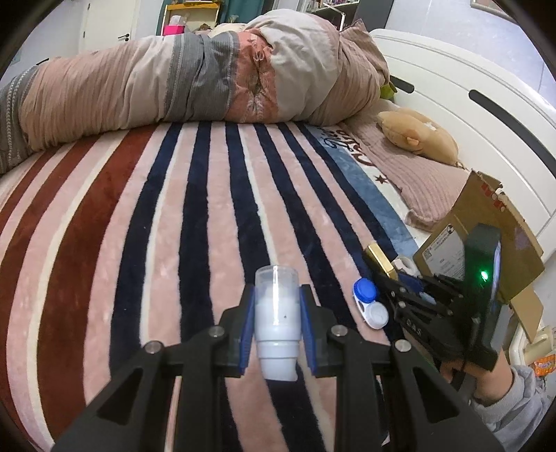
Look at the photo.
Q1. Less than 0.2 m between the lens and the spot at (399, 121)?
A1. No.

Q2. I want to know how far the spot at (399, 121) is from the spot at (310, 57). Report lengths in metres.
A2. 0.262 m.

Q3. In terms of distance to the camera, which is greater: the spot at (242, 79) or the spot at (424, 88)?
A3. The spot at (424, 88).

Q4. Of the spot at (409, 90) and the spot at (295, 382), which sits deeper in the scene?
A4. The spot at (409, 90).

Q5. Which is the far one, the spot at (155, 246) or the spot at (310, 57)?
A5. The spot at (310, 57).

